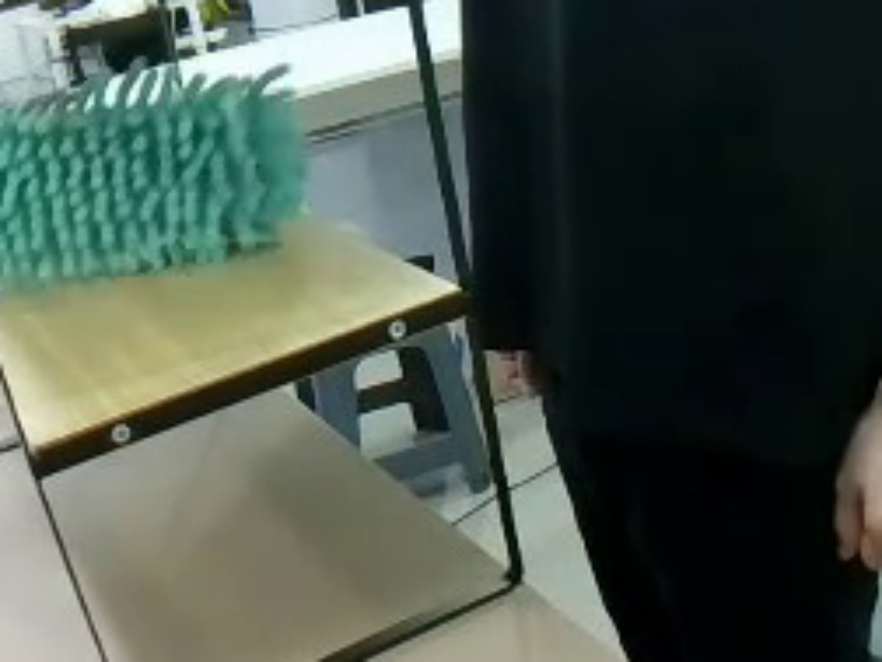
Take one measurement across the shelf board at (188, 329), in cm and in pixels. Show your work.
Real size ≈ 19.6 cm
Endpoints: (7, 390), (399, 260)
Size in the image = √((399 - 7)² + (390 - 260)²) = 413 px
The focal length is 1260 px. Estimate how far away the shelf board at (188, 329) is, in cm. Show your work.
Depth = focal length × real size / size in the image = 1260 × 19.6 / 413 = 59.8 cm
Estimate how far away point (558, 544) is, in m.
2.24
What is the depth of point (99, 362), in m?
0.55
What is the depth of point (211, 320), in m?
0.57
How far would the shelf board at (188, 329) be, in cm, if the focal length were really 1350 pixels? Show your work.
Depth = focal length × real size / size in the image = 1350 × 19.6 / 413 = 64.1 cm
